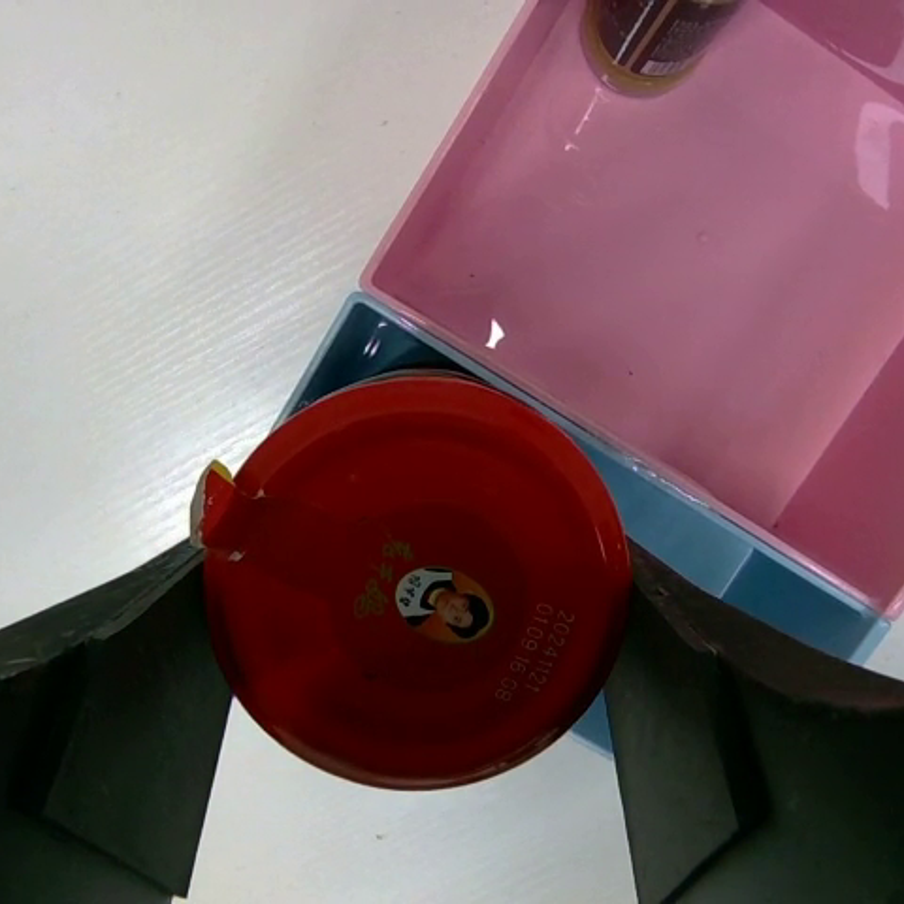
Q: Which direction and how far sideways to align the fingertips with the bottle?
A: 2.3 inches to the right.
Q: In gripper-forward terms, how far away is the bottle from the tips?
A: 5.4 inches.
